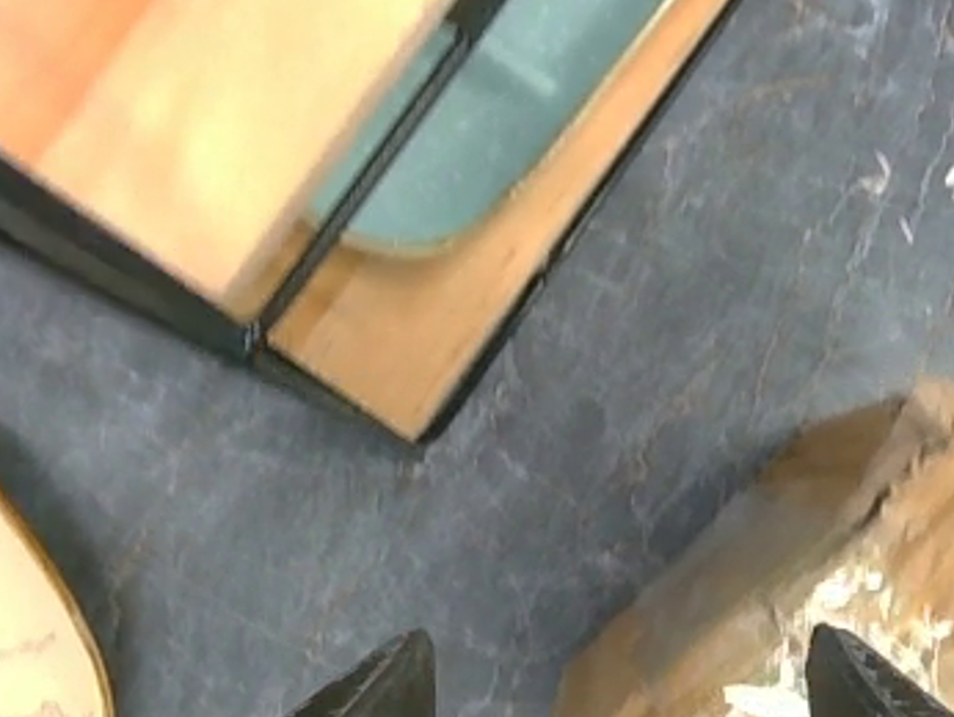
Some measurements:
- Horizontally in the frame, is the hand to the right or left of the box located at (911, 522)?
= left
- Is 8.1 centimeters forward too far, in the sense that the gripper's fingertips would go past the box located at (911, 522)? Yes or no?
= Yes.
